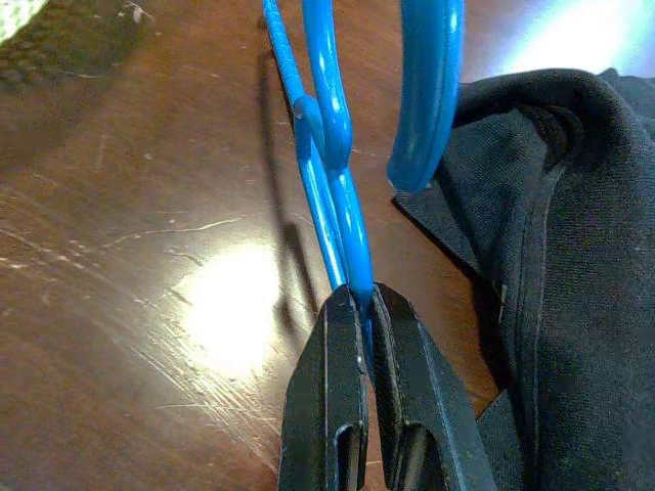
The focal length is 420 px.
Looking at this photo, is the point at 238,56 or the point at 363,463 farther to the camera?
the point at 238,56

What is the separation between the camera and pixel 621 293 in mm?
143

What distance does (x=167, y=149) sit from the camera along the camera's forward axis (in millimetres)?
189

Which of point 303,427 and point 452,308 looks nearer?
point 303,427

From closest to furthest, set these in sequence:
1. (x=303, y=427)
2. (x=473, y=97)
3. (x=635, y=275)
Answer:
1. (x=303, y=427)
2. (x=635, y=275)
3. (x=473, y=97)

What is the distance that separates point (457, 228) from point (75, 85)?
0.192 m

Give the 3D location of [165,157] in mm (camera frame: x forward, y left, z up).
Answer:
(187, 73, 38)

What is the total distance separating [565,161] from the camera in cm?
18.4

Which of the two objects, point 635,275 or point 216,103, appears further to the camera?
point 216,103

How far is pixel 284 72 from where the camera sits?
18.5 cm

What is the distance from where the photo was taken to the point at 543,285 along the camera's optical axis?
0.535ft

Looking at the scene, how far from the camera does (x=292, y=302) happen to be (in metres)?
0.174

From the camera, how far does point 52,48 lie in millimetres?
200

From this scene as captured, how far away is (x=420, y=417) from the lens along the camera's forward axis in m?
0.067

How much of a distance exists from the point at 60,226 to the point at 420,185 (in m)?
0.151

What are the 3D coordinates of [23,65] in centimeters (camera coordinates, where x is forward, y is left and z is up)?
(19.3, 14.2, 8.1)

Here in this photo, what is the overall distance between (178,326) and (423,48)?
0.443 ft

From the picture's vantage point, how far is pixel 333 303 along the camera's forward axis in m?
0.094

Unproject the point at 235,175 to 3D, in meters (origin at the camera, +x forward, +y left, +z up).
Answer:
(0.191, 0.042, 0.030)

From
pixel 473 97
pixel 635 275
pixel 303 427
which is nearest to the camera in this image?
pixel 303 427

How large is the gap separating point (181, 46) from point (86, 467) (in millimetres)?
193

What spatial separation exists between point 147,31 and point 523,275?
218 millimetres

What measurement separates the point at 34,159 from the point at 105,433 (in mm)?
116
